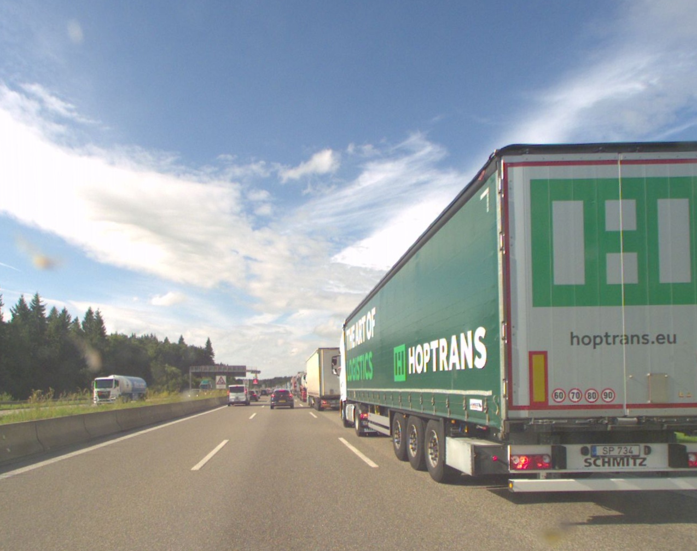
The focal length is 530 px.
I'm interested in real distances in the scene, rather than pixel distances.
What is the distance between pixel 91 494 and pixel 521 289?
6468 millimetres

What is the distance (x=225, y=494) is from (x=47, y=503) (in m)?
2.48

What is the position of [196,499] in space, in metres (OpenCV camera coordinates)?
(-2.14, 3.07, 6.81)

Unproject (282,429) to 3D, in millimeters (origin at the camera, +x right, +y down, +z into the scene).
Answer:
(-2481, 5637, 19039)

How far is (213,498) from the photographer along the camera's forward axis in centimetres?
685

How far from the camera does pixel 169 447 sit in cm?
1332

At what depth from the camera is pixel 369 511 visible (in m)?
6.17

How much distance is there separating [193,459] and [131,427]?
1165cm

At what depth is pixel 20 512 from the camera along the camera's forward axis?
233 inches

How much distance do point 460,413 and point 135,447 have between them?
10.1 m

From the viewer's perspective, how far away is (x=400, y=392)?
1044 cm

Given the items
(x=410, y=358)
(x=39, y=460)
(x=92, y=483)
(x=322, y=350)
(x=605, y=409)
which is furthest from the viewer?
(x=322, y=350)

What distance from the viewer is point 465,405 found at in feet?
21.6

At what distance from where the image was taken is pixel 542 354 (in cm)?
578

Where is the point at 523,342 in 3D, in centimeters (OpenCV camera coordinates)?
(163, 65, 532)

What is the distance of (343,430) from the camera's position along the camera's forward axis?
18.6m

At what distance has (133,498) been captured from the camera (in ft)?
22.5

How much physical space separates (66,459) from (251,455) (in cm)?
440

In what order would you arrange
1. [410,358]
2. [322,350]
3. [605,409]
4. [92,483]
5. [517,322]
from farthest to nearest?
[322,350] → [410,358] → [92,483] → [605,409] → [517,322]

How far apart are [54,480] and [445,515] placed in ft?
22.3

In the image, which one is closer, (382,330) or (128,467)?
(128,467)

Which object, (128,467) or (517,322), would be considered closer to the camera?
(517,322)

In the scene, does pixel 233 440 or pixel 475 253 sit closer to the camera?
pixel 475 253
